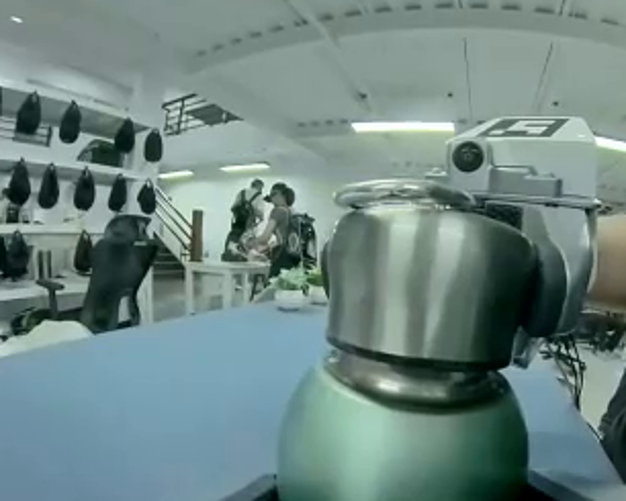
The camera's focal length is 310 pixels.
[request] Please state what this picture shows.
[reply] The picture shows a rounded green and silver metallic object close to the camera, with a blue surface and a large indoor room behind it.
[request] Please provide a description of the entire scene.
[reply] A green object with a shiny metallic upper section dominates the foreground, with pale grey equipment beside it and a blue surface behind it. In the background, people stand near a light-coloured table, and a black chair and small potted plants are visible. Dark, bag-like items hang in rows along the shelving on the left, beneath a white ceiling with bright lights.
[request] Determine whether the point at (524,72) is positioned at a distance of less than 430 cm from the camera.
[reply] Yes
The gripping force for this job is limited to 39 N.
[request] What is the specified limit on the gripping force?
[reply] 39 N.
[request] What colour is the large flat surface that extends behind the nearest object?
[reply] Blue.
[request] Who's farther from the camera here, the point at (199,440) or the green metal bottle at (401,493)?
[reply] The point at (199,440) is further.
